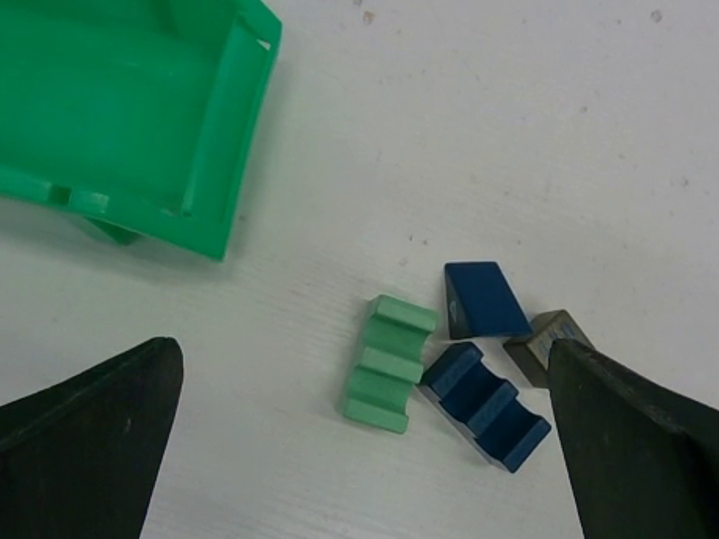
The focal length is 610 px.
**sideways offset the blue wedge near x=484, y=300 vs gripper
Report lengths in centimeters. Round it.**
right 5 cm

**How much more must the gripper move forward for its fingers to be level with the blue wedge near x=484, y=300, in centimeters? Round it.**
~11 cm

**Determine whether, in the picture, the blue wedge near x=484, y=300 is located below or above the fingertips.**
above

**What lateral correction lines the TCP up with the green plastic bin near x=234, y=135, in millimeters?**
left 62 mm

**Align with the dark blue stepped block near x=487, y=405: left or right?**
right

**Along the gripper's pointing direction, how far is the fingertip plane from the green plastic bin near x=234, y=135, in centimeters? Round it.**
~15 cm

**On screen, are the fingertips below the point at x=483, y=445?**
no

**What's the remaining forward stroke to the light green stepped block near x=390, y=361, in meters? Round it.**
~0.08 m

